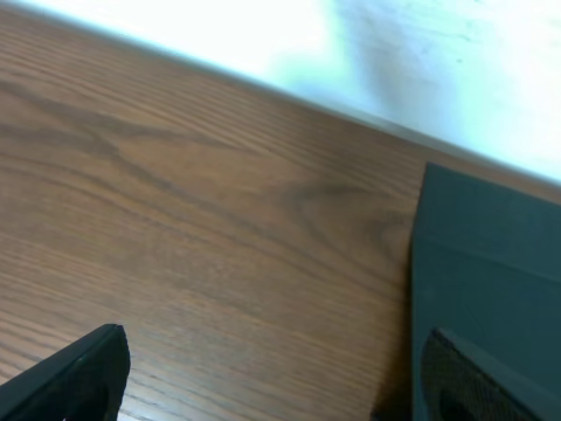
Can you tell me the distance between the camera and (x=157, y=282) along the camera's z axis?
335mm

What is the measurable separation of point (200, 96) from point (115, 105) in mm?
85

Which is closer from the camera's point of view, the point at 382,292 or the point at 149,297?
the point at 149,297

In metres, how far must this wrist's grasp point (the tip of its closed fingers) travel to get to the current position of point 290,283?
0.25

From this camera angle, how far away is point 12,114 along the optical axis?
14.15 inches

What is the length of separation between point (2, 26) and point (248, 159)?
29.2 cm

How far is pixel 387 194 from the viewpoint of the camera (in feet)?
1.24

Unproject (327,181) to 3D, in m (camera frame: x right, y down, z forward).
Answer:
(0.046, -0.028, 0.375)

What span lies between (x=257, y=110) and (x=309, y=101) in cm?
5.6

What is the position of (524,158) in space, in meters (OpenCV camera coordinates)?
(0.252, -0.054, 0.397)

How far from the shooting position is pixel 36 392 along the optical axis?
0.201 feet

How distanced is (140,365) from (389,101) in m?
0.34

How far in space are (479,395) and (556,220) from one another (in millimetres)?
402

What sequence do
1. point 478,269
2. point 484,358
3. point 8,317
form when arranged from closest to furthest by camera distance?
point 484,358 < point 8,317 < point 478,269

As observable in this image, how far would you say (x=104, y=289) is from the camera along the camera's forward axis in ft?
1.08

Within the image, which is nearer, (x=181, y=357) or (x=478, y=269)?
(x=181, y=357)

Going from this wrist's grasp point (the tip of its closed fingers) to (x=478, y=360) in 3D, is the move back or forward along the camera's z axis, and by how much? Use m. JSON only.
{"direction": "back", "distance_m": 0.021}

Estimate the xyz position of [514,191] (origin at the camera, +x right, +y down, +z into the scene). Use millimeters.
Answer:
(241, -20, 394)

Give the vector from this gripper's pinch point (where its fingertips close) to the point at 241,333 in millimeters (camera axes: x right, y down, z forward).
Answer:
(-31, 74, 236)

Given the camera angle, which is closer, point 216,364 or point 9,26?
point 216,364

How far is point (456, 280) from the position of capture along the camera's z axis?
34.6cm

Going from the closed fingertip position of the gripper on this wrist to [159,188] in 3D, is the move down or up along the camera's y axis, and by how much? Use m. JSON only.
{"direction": "up", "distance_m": 0.054}

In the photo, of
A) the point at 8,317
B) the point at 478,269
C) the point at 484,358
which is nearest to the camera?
the point at 484,358

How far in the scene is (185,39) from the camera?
1.279 ft

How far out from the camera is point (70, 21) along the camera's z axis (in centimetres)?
39.3

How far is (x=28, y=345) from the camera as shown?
0.31 meters

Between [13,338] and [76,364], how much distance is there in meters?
0.31
